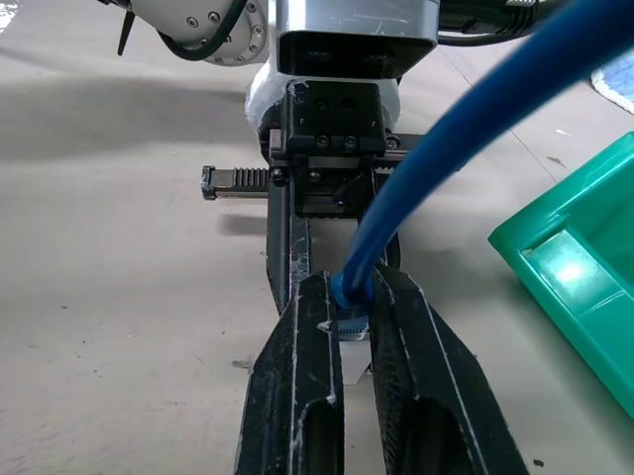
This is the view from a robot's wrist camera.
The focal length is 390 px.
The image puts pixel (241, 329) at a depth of 0.146m.
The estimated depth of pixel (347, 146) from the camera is 0.128m.
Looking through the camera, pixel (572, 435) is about 0.137m away.
